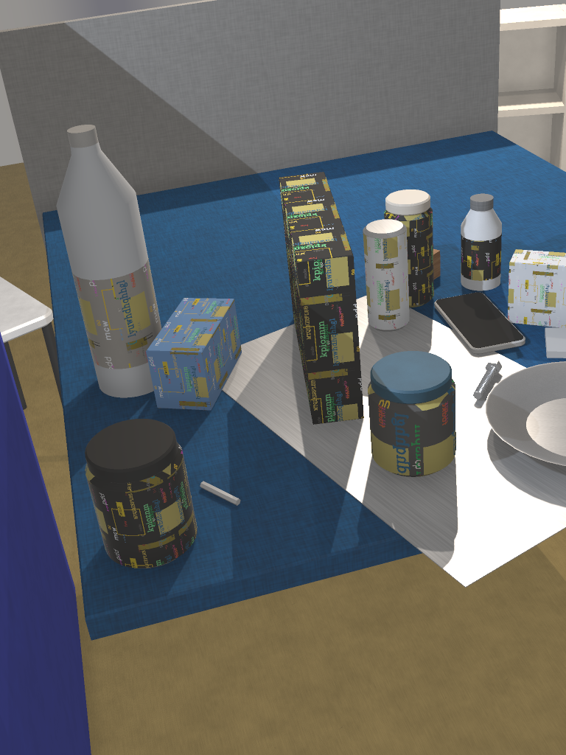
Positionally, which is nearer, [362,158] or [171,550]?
[171,550]

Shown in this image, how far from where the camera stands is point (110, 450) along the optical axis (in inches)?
31.66

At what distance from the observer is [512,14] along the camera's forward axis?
7.271 ft

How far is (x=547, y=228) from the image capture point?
140.1 centimetres

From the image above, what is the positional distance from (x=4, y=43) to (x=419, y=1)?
74.3 centimetres

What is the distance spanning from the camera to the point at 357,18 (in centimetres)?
166.7

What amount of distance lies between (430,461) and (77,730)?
3.412 ft

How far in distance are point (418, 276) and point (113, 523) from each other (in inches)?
22.26

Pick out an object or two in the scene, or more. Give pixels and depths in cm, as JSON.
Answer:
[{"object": "box", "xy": [323, 298], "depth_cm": 92.9}]

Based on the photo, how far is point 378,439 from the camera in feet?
2.967

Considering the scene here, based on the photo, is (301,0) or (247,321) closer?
(247,321)

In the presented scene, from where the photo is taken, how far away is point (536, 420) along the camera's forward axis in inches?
37.98

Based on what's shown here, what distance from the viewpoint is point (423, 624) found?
194.6cm

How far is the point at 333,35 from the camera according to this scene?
5.480 feet

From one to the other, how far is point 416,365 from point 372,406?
59 millimetres

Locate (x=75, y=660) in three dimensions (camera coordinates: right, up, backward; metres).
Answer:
(-0.414, -0.565, -1.833)

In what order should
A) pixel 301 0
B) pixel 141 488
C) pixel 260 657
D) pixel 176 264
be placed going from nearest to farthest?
pixel 141 488 < pixel 176 264 < pixel 301 0 < pixel 260 657

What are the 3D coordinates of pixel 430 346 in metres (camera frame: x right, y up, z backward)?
(0.181, 0.038, -1.128)
